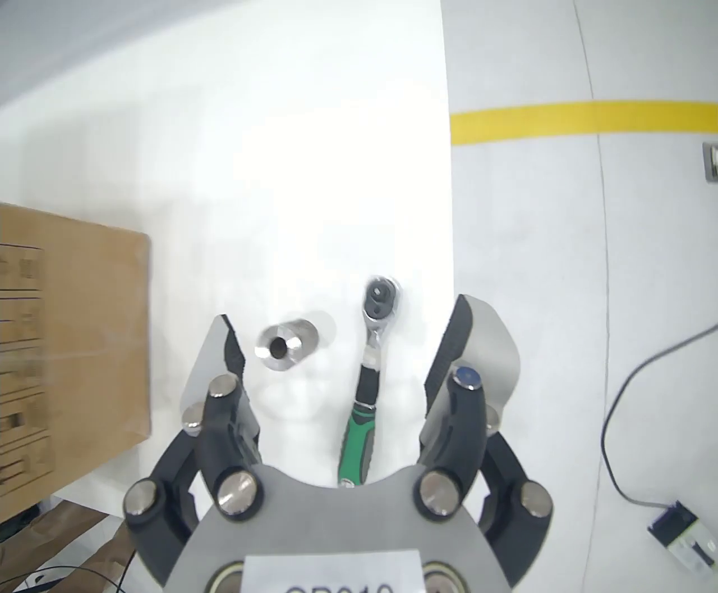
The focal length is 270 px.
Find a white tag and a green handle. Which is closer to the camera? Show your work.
White tag: pixel (372, 571), depth ≈ 4.7 cm
Green handle: pixel (357, 445), depth ≈ 23.4 cm
Comparison: 4.7 < 23.4
Closer to the camera: white tag
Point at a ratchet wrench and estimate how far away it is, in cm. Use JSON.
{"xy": [382, 291], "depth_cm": 22.6}
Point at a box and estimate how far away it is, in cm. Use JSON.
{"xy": [73, 281], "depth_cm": 21.0}
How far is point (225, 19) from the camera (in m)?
0.262
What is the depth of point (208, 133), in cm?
27.1
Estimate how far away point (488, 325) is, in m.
0.091
